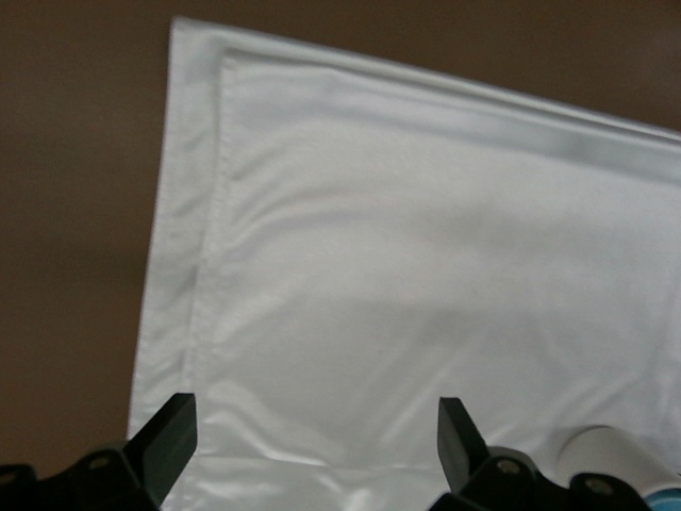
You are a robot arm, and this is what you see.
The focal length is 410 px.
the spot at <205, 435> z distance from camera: 37.9 centimeters
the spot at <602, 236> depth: 37.4 centimeters
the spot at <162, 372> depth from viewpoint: 36.5 centimeters
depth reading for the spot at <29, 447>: 37.0 centimeters
